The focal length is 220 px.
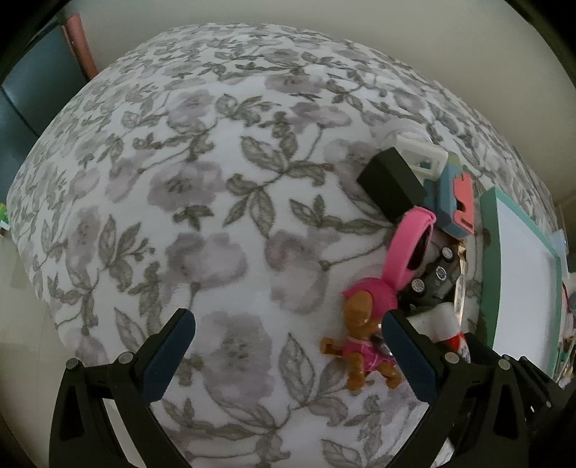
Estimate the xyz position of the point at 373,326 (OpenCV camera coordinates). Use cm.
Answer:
(5.3, 4.9, 12.4)

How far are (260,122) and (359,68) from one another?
225 mm

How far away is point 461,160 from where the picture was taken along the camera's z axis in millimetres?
213

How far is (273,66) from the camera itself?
24.3cm

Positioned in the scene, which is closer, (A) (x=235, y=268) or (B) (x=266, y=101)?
(A) (x=235, y=268)

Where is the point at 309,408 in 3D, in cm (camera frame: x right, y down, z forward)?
(1.6, 11.8, 13.1)

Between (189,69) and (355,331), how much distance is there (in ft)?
1.337

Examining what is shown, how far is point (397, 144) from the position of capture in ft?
0.510

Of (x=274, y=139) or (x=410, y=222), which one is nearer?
(x=410, y=222)

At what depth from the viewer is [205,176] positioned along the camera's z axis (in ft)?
0.588

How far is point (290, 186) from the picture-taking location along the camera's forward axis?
0.593ft

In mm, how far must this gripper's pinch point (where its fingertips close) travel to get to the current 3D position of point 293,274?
34

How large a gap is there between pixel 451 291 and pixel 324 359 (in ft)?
0.395

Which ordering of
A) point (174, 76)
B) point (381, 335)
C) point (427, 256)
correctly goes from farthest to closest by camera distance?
point (174, 76) > point (427, 256) > point (381, 335)

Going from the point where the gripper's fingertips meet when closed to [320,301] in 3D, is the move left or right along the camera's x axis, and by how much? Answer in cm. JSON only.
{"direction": "right", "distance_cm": 2.4}

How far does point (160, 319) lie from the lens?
0.143 m

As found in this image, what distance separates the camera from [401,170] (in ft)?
0.488

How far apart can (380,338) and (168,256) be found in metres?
0.166

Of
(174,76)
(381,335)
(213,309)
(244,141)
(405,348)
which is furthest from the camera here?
(174,76)

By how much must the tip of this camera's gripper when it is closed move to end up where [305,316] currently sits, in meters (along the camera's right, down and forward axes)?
(0.014, 0.014, 0.021)

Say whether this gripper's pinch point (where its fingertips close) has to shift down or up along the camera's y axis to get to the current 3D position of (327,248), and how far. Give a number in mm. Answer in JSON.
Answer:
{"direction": "up", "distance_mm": 34}

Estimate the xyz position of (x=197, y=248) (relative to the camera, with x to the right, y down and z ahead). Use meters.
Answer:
(-0.069, 0.001, 0.161)

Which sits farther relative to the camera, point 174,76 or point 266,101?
point 174,76

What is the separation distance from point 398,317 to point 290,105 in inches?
9.11

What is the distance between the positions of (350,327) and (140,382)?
0.394 ft

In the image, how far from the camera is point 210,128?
0.197 metres

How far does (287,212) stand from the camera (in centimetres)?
17.4
